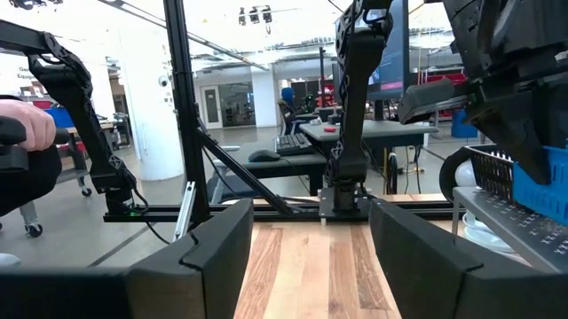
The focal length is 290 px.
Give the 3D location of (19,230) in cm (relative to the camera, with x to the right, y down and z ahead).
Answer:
(-267.5, 71.4, 288.0)

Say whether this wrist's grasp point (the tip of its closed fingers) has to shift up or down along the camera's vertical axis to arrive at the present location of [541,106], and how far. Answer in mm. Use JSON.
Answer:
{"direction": "up", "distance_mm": 61}

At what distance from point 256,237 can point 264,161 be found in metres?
0.470

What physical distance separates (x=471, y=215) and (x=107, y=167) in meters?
0.841

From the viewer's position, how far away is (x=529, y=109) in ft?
0.732

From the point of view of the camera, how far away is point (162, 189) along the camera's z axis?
3.679m

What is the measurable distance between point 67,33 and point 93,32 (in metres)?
0.378

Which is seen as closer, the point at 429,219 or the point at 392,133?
the point at 429,219

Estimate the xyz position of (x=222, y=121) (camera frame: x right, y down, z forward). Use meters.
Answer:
(-1.095, -0.683, 5.109)

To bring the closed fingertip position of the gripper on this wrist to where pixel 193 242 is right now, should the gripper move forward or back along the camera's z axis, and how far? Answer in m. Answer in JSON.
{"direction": "back", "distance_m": 0.039}

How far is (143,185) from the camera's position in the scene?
3.937 m

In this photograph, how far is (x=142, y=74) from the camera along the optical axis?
3679 millimetres

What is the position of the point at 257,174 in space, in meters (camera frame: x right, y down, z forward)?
(-0.094, 0.050, 1.038)

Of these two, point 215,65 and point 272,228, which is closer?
point 272,228

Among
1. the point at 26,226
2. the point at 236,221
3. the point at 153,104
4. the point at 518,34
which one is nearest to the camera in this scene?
the point at 236,221

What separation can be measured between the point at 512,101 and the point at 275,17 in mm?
5359

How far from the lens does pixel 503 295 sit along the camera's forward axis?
0.048m

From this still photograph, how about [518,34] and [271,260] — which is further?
[271,260]

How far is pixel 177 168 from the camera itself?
408.9 cm

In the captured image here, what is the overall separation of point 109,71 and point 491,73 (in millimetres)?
5719

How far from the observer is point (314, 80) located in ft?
17.484

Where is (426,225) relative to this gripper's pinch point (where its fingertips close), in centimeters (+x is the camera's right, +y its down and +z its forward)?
(2.9, 0.0, -3.0)

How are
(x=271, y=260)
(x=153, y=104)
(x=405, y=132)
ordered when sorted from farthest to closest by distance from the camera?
(x=153, y=104) > (x=405, y=132) > (x=271, y=260)

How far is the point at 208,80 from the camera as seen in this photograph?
5027 mm

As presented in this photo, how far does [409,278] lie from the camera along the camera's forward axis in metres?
0.078

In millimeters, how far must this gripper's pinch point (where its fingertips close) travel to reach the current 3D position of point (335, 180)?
557

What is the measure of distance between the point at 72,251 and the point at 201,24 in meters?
3.956
